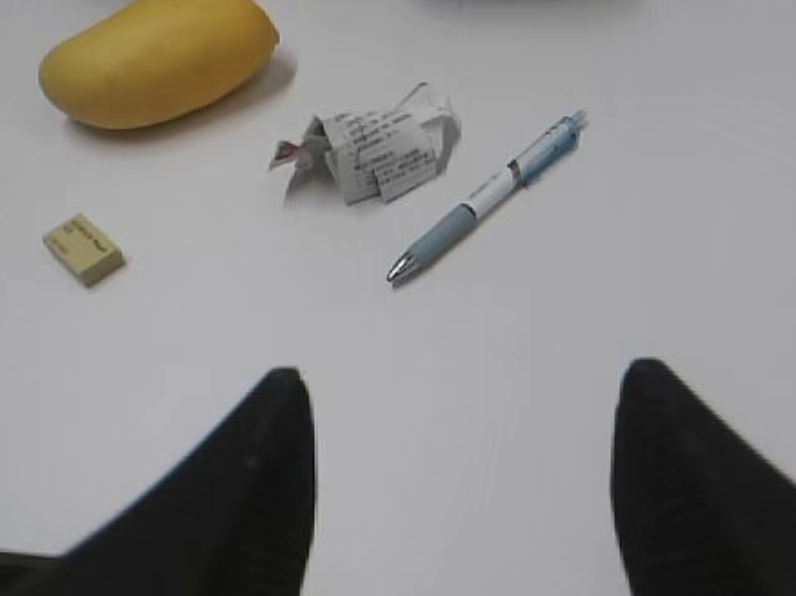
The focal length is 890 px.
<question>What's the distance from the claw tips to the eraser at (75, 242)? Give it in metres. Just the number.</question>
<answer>0.341</answer>
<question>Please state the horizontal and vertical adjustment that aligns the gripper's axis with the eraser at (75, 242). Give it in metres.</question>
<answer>left: 0.174, down: 0.094</answer>
